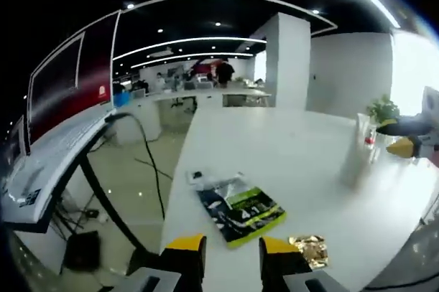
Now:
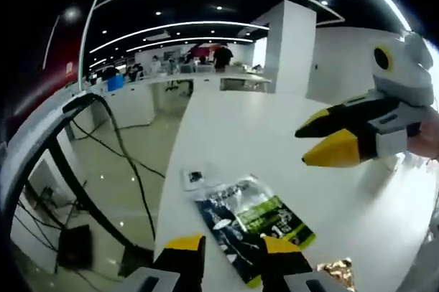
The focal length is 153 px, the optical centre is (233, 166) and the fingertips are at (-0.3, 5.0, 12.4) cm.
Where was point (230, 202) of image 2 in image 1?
[221, 191]
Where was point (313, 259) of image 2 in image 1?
[285, 233]
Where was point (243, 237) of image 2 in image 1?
[229, 212]
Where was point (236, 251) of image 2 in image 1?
[223, 222]
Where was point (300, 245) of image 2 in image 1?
[274, 220]
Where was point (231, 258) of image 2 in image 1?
[220, 226]
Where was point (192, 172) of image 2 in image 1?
[194, 172]
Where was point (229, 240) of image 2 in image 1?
[219, 215]
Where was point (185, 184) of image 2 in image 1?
[189, 180]
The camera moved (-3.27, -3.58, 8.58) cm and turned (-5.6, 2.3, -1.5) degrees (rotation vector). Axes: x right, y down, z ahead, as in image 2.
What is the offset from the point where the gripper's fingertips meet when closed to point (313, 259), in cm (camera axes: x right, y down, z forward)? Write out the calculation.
Same point in image 1: (285, 233)
Lens distortion: too large to triangulate
Depth ≈ 15.6 cm
Right of the camera ≈ 10.8 cm
Down from the camera ≈ 12.5 cm
From the fingertips = (right, down, depth) - fingertips = (10.8, 12.5, 15.6) - (-0.3, 5.0, 12.4) = (11.1, 7.5, 3.2) cm
If I closed now, would that point be between the fingertips? no
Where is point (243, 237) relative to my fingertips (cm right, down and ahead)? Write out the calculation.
Same point in image 1: (229, 212)
Lens distortion: too large to triangulate
Depth ≈ 18.5 cm
Right of the camera ≈ 1.3 cm
Down from the camera ≈ 9.3 cm
From the fingertips = (right, down, depth) - fingertips = (1.3, 9.3, 18.5) - (-0.3, 5.0, 12.4) = (1.6, 4.3, 6.1) cm
If I closed now, would that point be between the fingertips? no
